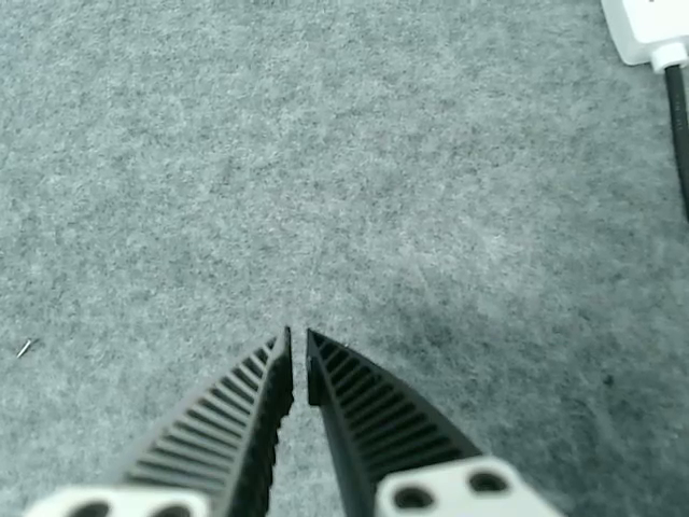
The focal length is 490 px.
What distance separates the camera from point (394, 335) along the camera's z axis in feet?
0.505

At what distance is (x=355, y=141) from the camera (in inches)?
6.69

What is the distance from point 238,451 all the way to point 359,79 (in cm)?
13.5

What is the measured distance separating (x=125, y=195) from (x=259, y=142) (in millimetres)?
54

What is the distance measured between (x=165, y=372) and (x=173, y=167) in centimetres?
7.4

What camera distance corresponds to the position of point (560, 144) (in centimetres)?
16.0

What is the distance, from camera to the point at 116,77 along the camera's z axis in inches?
7.72

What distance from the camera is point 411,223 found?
0.161m

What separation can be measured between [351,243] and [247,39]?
0.306 feet

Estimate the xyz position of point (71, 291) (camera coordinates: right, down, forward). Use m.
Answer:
(-0.093, 0.013, 0.174)

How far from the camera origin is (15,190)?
0.188m

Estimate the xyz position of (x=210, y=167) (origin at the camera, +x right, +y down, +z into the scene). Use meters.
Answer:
(-0.045, -0.032, 0.178)

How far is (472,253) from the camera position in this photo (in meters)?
0.156

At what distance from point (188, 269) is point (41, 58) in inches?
4.57

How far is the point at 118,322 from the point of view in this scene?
169 millimetres

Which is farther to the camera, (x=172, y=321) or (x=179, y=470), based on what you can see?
(x=172, y=321)

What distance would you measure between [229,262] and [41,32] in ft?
0.441

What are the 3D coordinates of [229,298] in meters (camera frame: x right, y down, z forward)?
(-0.035, 0.015, 0.165)

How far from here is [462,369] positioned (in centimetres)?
14.8

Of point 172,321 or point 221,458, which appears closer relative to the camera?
point 221,458

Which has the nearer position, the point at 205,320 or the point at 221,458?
the point at 221,458
